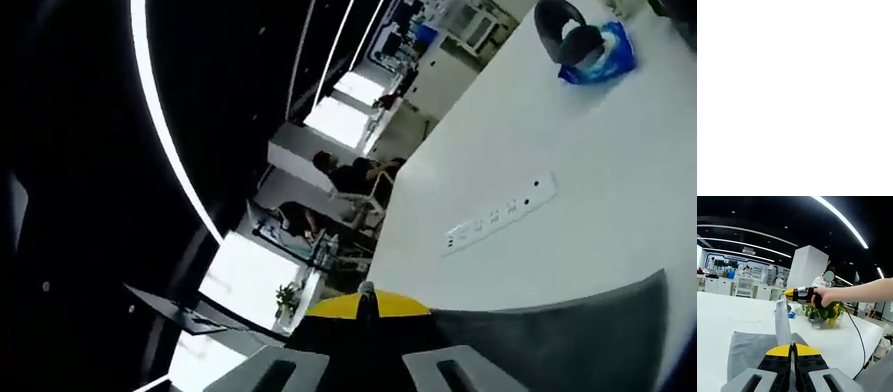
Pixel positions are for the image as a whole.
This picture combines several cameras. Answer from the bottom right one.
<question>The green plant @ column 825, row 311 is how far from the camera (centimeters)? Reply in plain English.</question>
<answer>Estimated at 76.8 cm.</answer>
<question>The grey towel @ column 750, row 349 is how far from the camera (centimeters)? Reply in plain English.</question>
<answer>Estimated at 32.6 cm.</answer>
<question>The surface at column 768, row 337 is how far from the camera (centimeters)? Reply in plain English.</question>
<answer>Estimated at 46.0 cm.</answer>
